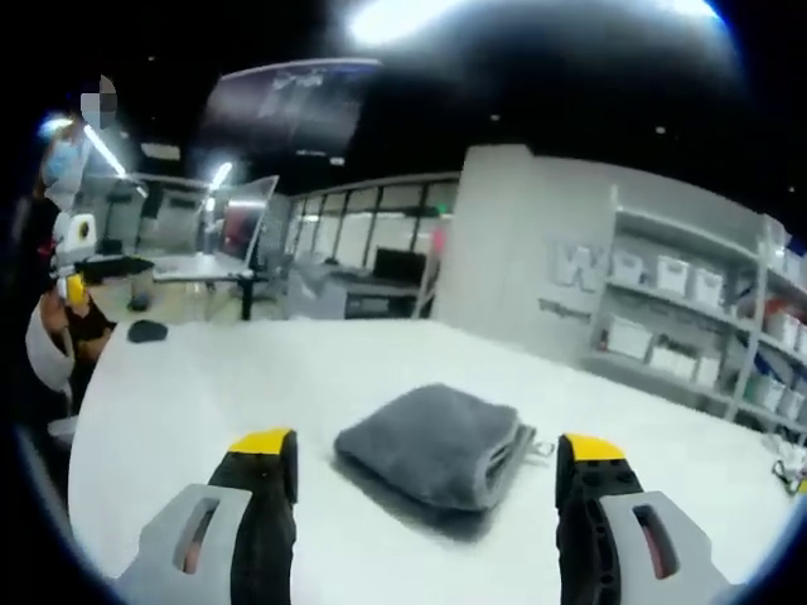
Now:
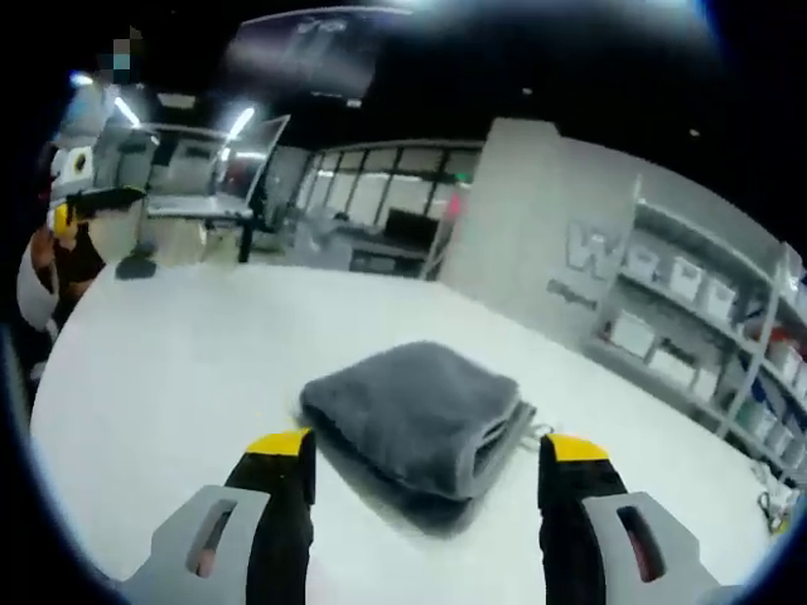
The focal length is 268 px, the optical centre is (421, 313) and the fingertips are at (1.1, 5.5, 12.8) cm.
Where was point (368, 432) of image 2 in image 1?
[397, 466]
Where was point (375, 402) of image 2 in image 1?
[398, 441]
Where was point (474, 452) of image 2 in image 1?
[484, 473]
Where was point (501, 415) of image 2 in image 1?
[504, 439]
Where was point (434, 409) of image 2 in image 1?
[447, 439]
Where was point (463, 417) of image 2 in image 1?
[473, 444]
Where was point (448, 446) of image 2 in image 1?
[463, 468]
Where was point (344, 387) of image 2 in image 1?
[370, 432]
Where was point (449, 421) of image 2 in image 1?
[462, 448]
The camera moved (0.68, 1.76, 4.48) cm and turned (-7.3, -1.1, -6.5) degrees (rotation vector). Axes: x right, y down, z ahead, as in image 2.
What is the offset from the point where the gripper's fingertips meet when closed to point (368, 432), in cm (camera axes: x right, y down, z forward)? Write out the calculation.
Same point in image 1: (397, 466)
Lens distortion: too large to triangulate
Depth by eye ≈ 17.0 cm
Right of the camera ≈ -3.6 cm
Down from the camera ≈ 8.3 cm
Offset = (right, down, depth) - fingertips = (-3.6, 8.3, 17.0) - (1.1, 5.5, 12.8) = (-4.7, 2.8, 4.2) cm
Between the fingers? no
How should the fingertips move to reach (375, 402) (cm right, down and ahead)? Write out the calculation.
Same point in image 1: (398, 441)
Lens distortion: small
Without the rotation = (398, 441) rotated by (7.3, 1.1, 6.5) degrees = (392, 398)
Disparity in x = 392 - 375 = 17 px
Pixels from centre = 392 - 421 = -29 px
Depth = (focal length · move right - pixels from centre · move ahead) / disparity = (268 · 0.68 - (-29) · 4.48) / 17 = (182.24 - (-129.92)) / 17 = 312.16 / 17 = 18.4 cm
Right of the camera ≈ -3.3 cm
Down from the camera ≈ 6.5 cm
Offset = (right, down, depth) - fingertips = (-3.3, 6.5, 18.4) - (1.1, 5.5, 12.8) = (-4.4, 1.0, 5.6) cm
Between the fingers? no
